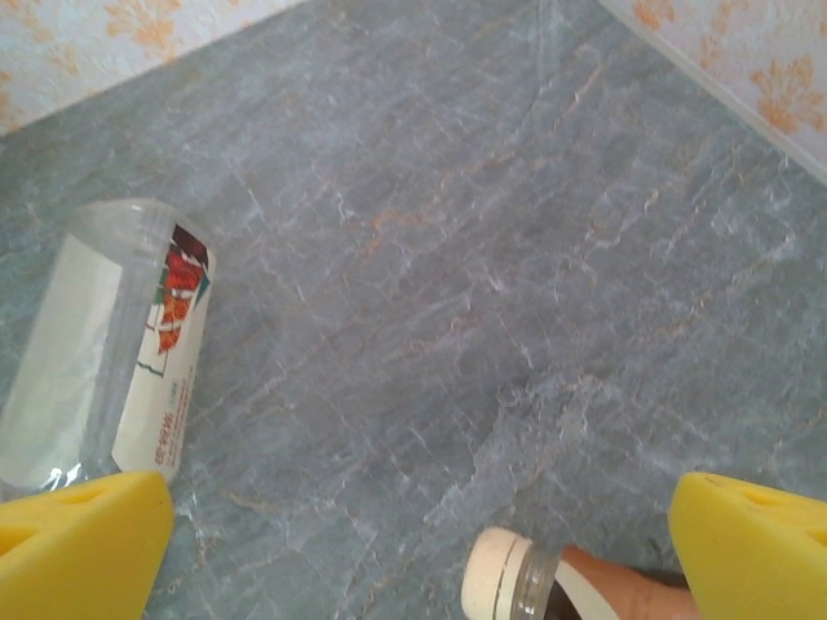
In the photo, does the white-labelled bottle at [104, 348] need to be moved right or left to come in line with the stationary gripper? Right
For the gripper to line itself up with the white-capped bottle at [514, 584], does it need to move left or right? Right
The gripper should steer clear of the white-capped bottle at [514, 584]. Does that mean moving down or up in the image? Up
